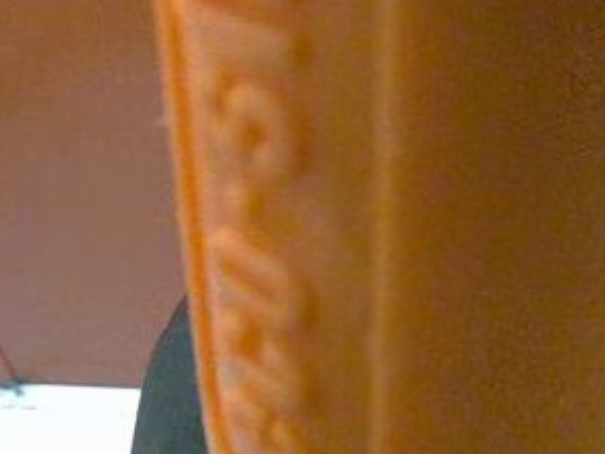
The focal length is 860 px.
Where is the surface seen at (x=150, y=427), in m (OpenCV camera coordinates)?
(-0.015, 0.019, 0.085)

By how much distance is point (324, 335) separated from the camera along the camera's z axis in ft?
0.208

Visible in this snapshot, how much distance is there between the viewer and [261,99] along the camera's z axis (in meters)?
0.056

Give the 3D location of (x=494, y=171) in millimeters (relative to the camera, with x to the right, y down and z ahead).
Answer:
(12, -3, 52)

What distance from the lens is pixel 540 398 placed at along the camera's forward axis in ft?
0.198

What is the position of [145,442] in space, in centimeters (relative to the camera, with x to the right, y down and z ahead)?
(-1.5, 2.1, 8.4)

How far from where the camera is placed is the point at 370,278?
0.059m

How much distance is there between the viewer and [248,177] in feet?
0.200

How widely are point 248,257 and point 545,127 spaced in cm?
2.5

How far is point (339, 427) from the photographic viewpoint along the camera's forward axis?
0.067m

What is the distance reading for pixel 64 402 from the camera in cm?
105.2

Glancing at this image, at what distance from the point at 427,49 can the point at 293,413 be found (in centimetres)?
3.3

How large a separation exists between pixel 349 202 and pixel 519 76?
1.4 cm

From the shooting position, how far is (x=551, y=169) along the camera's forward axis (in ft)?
0.167

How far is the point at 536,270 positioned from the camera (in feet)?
0.180
